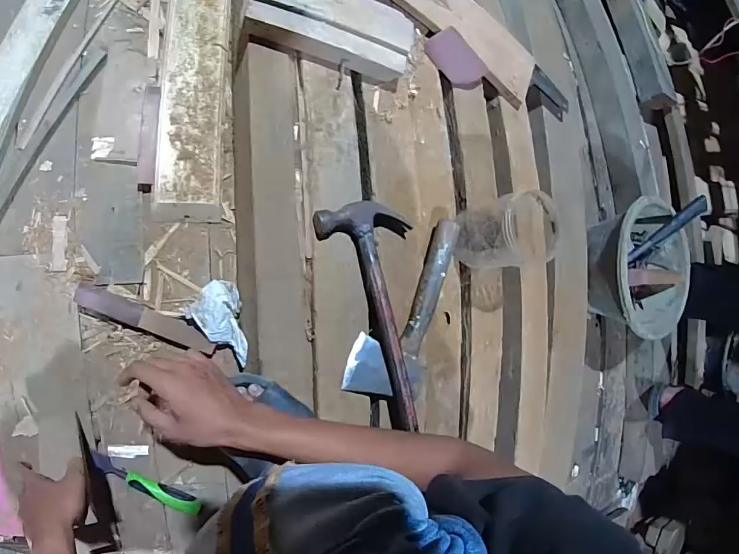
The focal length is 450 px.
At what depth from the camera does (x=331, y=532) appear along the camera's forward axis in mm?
147

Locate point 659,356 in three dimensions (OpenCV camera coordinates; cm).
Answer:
(73.6, 19.1, 92.7)

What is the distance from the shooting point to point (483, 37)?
67.1cm

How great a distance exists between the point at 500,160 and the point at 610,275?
33.5 cm

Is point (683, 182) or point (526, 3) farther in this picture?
point (683, 182)

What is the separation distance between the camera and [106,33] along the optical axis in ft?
1.822

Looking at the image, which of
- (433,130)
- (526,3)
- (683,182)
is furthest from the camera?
(683,182)

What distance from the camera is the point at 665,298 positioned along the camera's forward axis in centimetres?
85.4

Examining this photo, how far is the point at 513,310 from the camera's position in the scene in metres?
0.718

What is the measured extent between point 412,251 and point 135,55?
0.527 metres

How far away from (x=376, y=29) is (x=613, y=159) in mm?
728

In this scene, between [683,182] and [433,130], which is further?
[683,182]

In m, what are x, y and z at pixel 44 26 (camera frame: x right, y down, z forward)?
(-0.489, -0.408, 0.482)

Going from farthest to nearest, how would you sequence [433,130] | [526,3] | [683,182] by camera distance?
[683,182], [526,3], [433,130]

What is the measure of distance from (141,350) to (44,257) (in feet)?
0.678

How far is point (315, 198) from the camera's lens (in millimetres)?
574

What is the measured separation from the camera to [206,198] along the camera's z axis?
23.81 inches

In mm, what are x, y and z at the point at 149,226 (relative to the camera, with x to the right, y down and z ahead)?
(-318, -76, 592)

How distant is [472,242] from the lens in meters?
0.632

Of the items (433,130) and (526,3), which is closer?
(433,130)

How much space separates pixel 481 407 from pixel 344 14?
617 millimetres

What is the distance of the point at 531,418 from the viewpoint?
2.422 ft

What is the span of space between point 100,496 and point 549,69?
1215 mm
